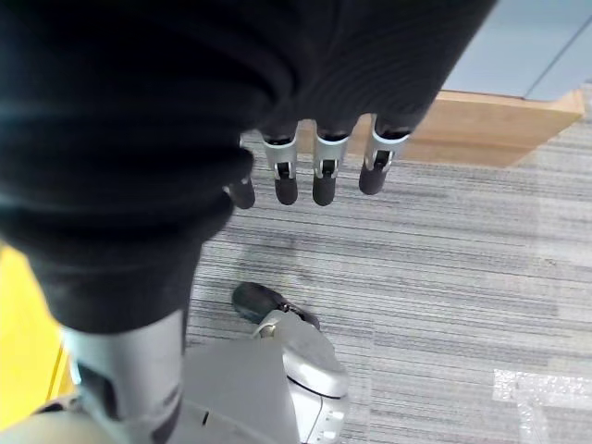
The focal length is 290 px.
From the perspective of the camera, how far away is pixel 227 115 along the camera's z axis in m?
0.061

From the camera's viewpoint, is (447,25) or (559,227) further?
(559,227)

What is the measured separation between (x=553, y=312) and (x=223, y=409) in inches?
27.79

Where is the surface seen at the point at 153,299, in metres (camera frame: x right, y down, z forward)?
(-0.028, 0.013, 0.063)

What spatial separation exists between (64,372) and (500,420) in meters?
0.713

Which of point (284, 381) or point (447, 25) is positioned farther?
point (284, 381)

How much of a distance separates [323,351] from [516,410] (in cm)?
48.6

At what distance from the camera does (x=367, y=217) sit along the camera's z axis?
0.615 meters

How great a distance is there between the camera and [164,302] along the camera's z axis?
0.217 ft

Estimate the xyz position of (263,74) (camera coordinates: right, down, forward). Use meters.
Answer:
(-0.004, -0.035, 0.063)

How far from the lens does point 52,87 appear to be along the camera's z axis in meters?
0.044

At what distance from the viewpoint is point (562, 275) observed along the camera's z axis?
58.9cm

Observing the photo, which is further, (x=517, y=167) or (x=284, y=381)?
(x=517, y=167)

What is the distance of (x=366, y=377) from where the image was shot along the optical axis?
54.0cm

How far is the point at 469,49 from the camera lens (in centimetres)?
41.1

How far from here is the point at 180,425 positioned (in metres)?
0.120

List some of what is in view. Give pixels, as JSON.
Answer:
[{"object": "wooden board", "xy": [499, 129]}]

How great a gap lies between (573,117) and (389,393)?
56.0cm
